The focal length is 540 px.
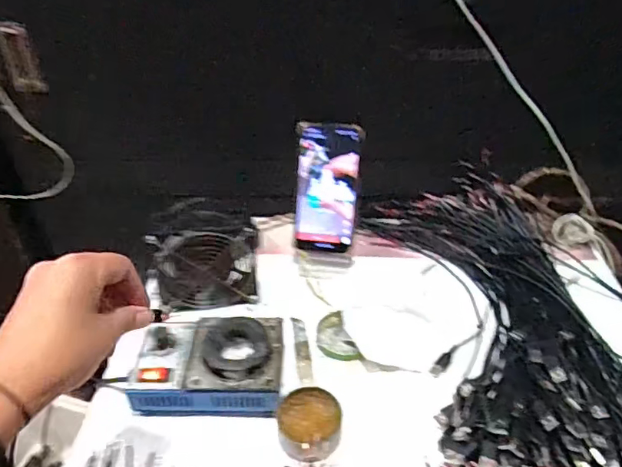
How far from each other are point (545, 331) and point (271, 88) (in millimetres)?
498

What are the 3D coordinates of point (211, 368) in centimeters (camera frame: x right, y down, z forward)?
(-9.8, 13.2, 52.7)

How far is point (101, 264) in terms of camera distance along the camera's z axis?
34.8cm

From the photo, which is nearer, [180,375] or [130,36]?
[180,375]

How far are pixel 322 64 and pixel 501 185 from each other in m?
0.304

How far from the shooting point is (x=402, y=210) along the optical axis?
0.771m

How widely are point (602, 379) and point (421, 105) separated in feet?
1.367

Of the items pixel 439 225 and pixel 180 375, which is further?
pixel 439 225

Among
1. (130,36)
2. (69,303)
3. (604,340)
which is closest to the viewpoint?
(69,303)

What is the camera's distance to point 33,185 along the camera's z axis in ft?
2.441

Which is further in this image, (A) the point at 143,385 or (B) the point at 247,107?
(B) the point at 247,107

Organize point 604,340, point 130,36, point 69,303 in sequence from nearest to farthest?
1. point 69,303
2. point 604,340
3. point 130,36

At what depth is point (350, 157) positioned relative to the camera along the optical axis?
66.2 cm

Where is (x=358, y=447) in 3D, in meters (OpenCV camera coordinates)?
(0.045, 0.203, 0.508)

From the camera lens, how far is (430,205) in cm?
76.0

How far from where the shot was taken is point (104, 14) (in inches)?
28.10

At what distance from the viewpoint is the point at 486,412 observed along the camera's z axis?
493 millimetres

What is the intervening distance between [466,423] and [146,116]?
594 mm

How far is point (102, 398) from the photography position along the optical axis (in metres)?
0.556

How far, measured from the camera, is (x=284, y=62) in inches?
30.75

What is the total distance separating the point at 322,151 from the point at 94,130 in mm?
341

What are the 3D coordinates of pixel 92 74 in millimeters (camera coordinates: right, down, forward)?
(-301, -219, 740)

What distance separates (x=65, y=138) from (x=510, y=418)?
659 millimetres
